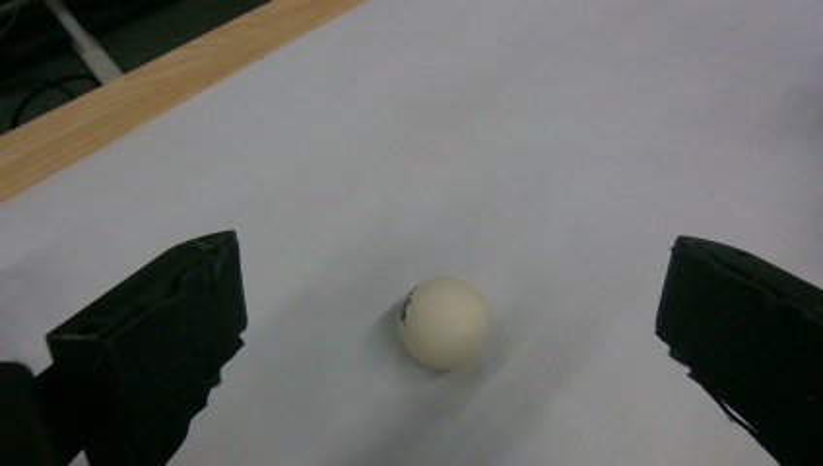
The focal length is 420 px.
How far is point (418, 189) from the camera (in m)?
0.25
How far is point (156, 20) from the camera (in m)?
1.34
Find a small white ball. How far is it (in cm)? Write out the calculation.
Location: (443, 323)
Edges: (444, 278), (444, 369)
Apparent span = 369 - 278 = 91 px
Real span: about 3.8 cm
Distance from the camera = focal length * real span / apparent span = 420 * 3.8 / 91 = 17.5 cm
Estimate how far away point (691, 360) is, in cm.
7.6
